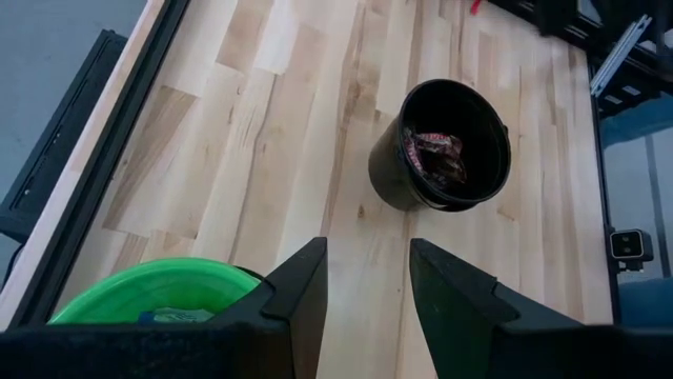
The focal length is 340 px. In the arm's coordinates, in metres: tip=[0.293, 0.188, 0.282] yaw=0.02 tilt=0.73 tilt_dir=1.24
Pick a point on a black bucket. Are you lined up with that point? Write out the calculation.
Black bucket: at (445, 110)
Going straight down, the gripper lands at: (272, 291)
Gap right in the picture ≈ 0.193 m
Gap up in the picture ≈ 0.217 m
Picture right, in the arm's axes = (cos(yaw), sin(yaw)) = (cos(0.02), sin(0.02)) = (1.000, 0.020)
Picture up, in the arm's axes = (-sin(yaw), cos(yaw)) = (-0.020, 1.000)
Move = gap right · picture right + gap up · picture up = 0.193 · (1.000, 0.020) + 0.217 · (-0.020, 1.000) = (0.189, 0.221) m
Goal = tip + move = (0.293, 0.188) + (0.189, 0.221) = (0.482, 0.409) m
Distance to move = √(0.189² + 0.221²) = 0.291 m
Lined up (within 0.02 m)? 0.291 ≥ 0.02, so no
